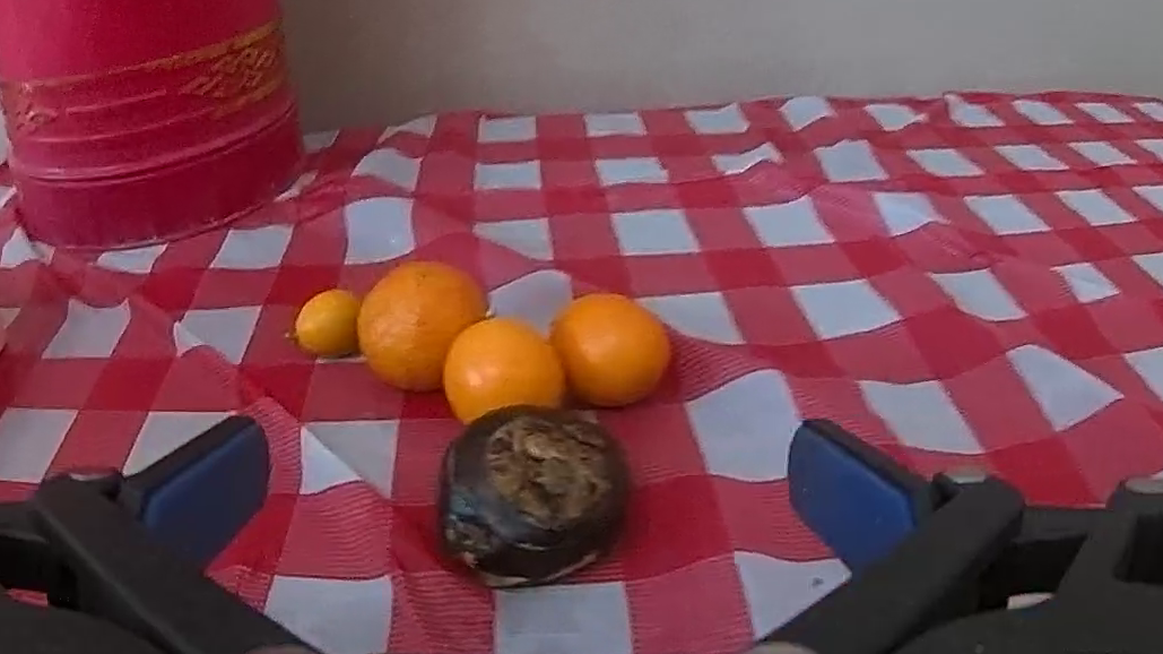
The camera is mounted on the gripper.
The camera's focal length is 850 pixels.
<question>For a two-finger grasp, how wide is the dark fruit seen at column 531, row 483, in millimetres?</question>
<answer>Probably around 42 mm.</answer>
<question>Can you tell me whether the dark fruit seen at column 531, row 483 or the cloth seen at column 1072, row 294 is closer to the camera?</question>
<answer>The dark fruit is nearer the lens.</answer>
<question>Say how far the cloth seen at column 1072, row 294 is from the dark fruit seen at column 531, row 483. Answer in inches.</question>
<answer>8.8 in or so.</answer>
